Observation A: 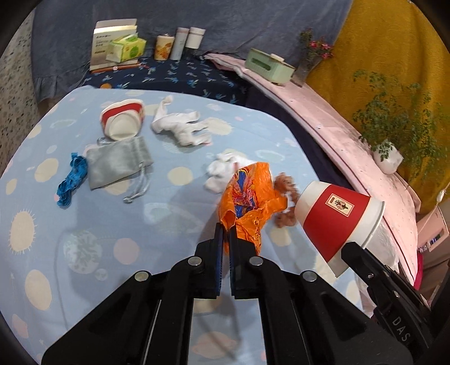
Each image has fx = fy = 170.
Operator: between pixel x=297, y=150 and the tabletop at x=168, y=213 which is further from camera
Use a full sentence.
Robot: Between the tabletop at x=168, y=213 and pixel x=297, y=150, the one that lies farther from the camera is pixel x=297, y=150.
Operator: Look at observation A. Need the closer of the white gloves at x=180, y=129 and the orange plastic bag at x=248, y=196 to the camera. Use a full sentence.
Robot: The nearer to the camera, of the white gloves at x=180, y=129 and the orange plastic bag at x=248, y=196, is the orange plastic bag.
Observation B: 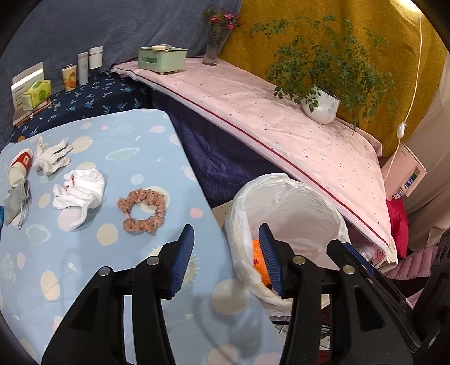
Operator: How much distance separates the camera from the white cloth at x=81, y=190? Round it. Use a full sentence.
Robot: The distance between the lens and the white cloth at x=81, y=190 is 20cm.
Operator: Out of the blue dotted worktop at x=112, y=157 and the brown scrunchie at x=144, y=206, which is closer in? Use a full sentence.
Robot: Of the blue dotted worktop at x=112, y=157 and the brown scrunchie at x=144, y=206, the shallower in depth is the brown scrunchie.
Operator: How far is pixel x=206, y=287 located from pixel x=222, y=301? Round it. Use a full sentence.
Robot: Measured in 3D, the distance from pixel x=206, y=287 to pixel x=222, y=301 is 3cm.
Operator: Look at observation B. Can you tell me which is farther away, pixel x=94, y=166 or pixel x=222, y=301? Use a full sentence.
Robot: Checking pixel x=94, y=166 against pixel x=222, y=301, the farther from the camera turns out to be pixel x=94, y=166.
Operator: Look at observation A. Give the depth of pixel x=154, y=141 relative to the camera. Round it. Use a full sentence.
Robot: The z-distance from the camera to pixel x=154, y=141 is 26cm.
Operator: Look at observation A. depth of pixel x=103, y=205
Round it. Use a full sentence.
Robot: The camera is separated from pixel x=103, y=205 by 17cm.
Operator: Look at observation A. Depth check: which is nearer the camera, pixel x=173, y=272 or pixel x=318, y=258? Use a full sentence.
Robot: Between pixel x=173, y=272 and pixel x=318, y=258, the one that comes first in depth is pixel x=173, y=272.
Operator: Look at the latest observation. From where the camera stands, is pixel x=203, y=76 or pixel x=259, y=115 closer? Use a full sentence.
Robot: Between pixel x=259, y=115 and pixel x=203, y=76, the nearer to the camera turns out to be pixel x=259, y=115.
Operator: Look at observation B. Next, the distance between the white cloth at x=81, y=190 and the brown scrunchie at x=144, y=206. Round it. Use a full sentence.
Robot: In the real scene, the white cloth at x=81, y=190 and the brown scrunchie at x=144, y=206 are separated by 11cm, point to point.
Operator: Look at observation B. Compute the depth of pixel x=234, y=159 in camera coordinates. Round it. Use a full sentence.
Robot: The z-distance from the camera to pixel x=234, y=159 is 69cm.
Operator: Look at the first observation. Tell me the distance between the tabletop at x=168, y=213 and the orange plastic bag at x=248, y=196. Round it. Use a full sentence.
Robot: The 3D distance between the tabletop at x=168, y=213 and the orange plastic bag at x=248, y=196 comes to 10cm.
